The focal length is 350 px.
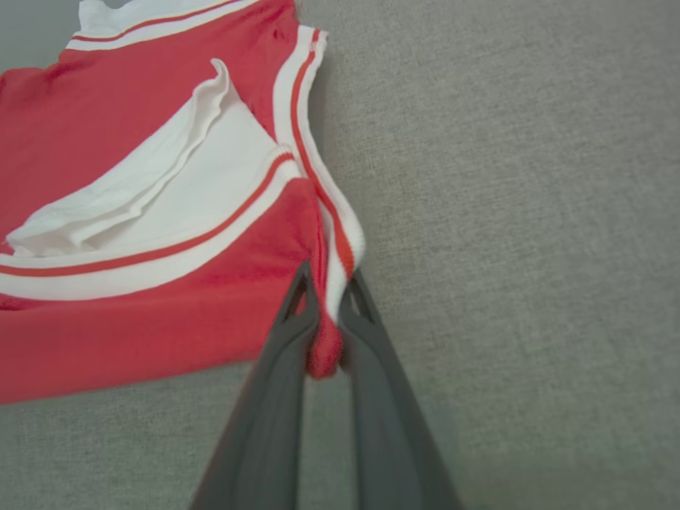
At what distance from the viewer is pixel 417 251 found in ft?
0.46

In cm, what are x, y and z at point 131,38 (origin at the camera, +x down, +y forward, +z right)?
(-14.4, 22.0, -13.9)

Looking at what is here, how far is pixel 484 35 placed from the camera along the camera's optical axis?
0.17 meters

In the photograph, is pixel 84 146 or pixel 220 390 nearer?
pixel 220 390

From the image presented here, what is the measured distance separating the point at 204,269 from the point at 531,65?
174 mm

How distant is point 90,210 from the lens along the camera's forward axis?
0.562 ft

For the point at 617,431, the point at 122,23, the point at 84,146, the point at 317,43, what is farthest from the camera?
the point at 122,23

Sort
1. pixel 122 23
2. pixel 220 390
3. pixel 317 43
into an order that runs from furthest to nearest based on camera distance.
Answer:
pixel 122 23 → pixel 317 43 → pixel 220 390

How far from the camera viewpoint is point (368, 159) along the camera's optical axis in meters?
0.16

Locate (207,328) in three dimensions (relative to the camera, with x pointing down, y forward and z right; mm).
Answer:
(30, 139, -53)

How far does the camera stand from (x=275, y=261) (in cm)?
14.4

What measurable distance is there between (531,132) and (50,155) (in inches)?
10.52

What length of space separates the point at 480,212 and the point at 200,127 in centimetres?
14.2

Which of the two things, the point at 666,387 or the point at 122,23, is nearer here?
the point at 666,387

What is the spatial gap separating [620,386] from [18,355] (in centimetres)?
25.1

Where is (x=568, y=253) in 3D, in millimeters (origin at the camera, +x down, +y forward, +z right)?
(-1, 129, 85)

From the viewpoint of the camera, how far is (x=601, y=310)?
4.78 inches

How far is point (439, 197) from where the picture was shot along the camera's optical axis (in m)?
0.14

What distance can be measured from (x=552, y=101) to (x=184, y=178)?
0.17 m

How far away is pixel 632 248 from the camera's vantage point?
0.12 m

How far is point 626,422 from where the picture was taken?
11.1 cm

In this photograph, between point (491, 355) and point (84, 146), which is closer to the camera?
point (491, 355)

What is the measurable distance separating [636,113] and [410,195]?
9.8 centimetres
